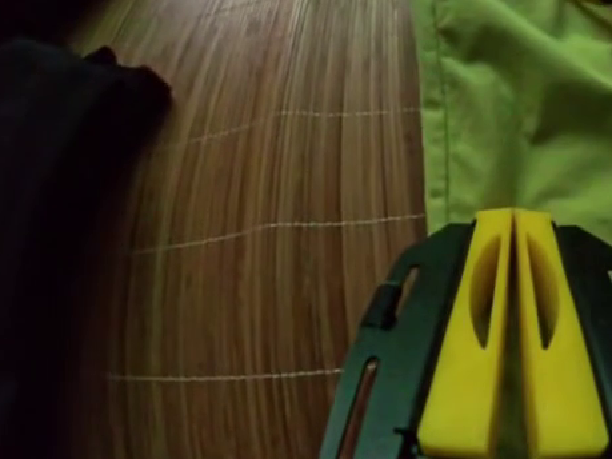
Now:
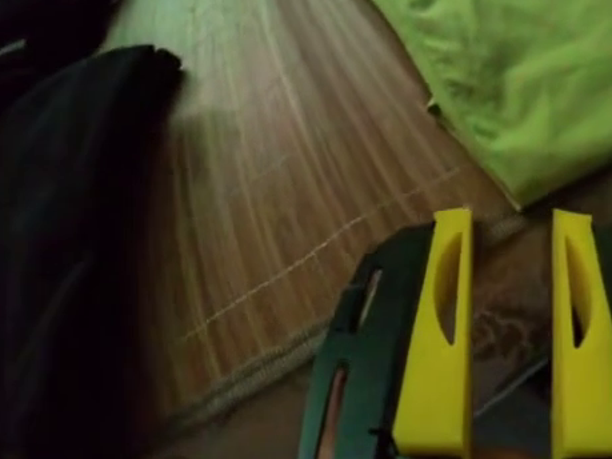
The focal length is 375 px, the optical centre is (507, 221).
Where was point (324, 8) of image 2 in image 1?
[360, 106]
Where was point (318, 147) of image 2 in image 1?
[274, 390]
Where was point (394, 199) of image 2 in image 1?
out of view
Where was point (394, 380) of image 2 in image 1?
on the gripper
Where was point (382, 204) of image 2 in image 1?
out of view
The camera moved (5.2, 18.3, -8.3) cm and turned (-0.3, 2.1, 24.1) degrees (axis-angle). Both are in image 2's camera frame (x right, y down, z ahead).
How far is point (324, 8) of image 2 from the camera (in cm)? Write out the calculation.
In image 1: (360, 106)
Lens distortion: too large to triangulate
Estimated depth ≈ 31.4 cm
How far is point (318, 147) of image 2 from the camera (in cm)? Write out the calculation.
In image 1: (274, 390)
Lens distortion: too large to triangulate
Estimated depth ≈ 24.2 cm
